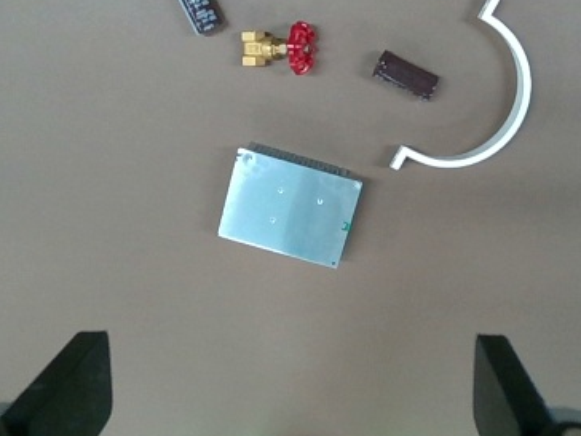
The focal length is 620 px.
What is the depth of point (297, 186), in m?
0.63
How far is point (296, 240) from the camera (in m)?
0.64
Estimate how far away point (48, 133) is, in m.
0.67
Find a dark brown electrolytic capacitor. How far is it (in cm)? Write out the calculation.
Pixel: (395, 71)
Edges: (379, 62), (435, 90)
Span in the image = sqrt((435 - 379)^2 + (90 - 62)^2) = 63 px
Actual span: about 6.3 cm
Depth = focal length * actual span / span in the image = 620 * 6.3 / 63 = 62.0 cm
